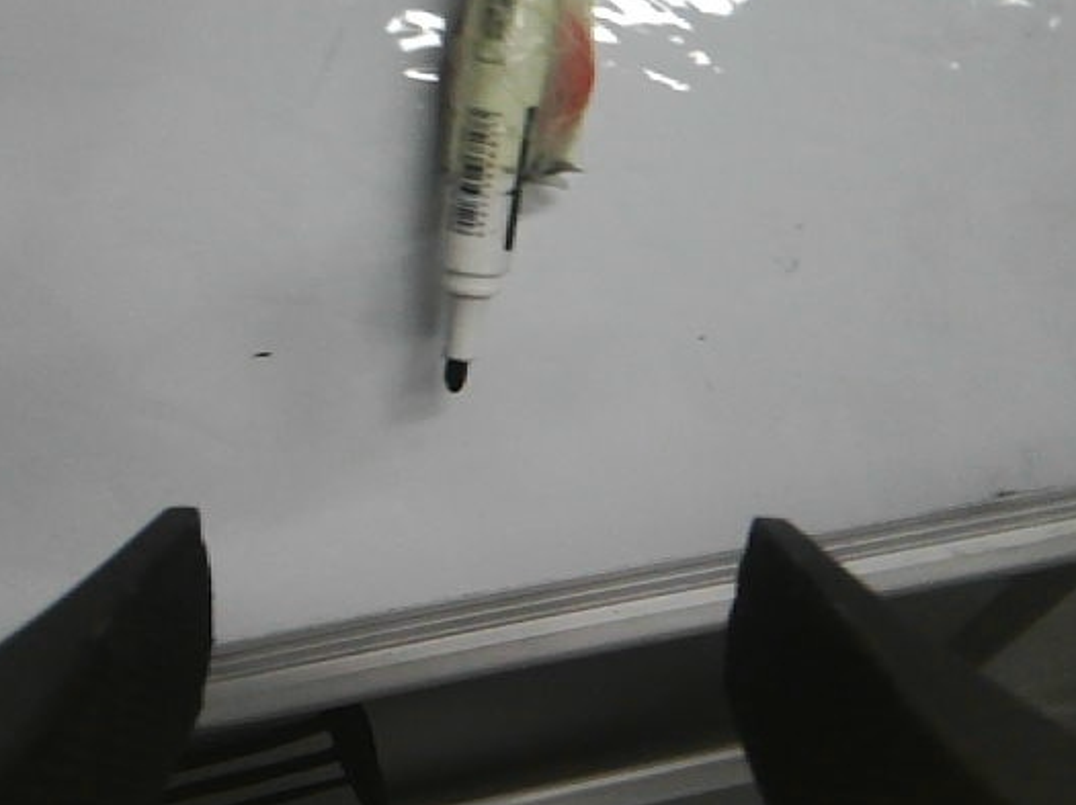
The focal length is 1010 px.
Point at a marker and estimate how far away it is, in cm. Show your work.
Pixel: (507, 46)
Edges: (448, 109), (538, 122)
Size in pixels = √((538 - 448)² + (122 - 109)²) = 91 px
Real size ≈ 1.7 cm
Distance from the camera = focal length × real size / size in pixels = 1010 × 1.7 / 91 = 18.9 cm
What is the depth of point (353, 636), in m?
0.236
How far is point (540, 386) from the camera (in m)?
0.225
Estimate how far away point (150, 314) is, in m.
0.208
